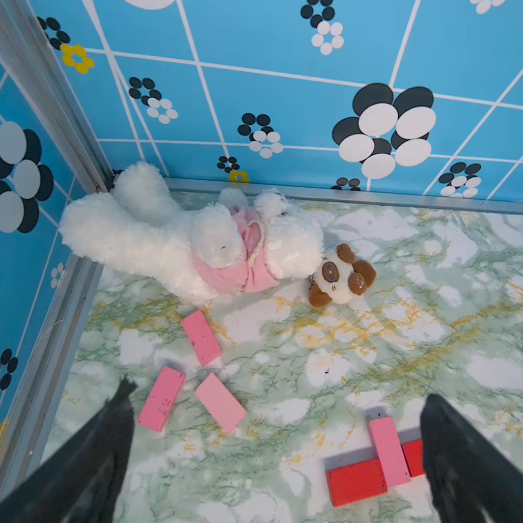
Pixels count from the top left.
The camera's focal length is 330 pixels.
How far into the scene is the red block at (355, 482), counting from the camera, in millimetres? 360
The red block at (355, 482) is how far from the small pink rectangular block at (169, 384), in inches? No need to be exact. 9
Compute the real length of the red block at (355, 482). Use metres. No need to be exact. 0.06
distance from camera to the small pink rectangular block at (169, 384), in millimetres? 391
